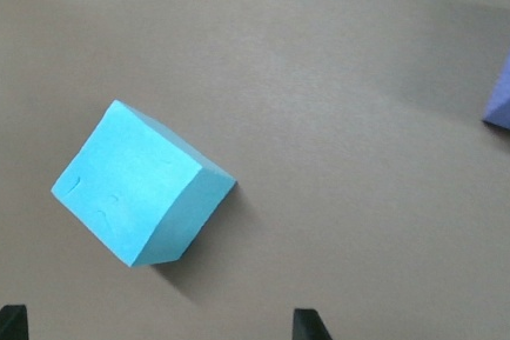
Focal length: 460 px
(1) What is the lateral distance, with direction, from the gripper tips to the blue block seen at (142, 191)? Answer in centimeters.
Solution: 1.4 to the left
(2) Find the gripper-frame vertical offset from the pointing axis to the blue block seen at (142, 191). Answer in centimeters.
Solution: 3.4 up
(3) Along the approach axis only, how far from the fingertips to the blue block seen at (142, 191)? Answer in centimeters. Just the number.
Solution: 6.1
